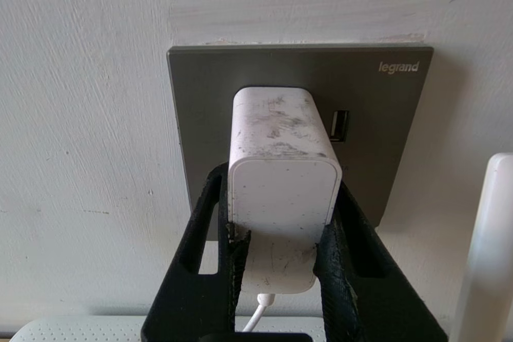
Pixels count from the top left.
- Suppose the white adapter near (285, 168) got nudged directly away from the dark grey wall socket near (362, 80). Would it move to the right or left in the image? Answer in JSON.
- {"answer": "left"}
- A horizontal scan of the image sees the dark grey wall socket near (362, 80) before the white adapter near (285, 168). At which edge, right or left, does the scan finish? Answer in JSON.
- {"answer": "left"}
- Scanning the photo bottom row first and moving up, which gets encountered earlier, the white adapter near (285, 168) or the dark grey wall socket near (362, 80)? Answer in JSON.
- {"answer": "the white adapter"}
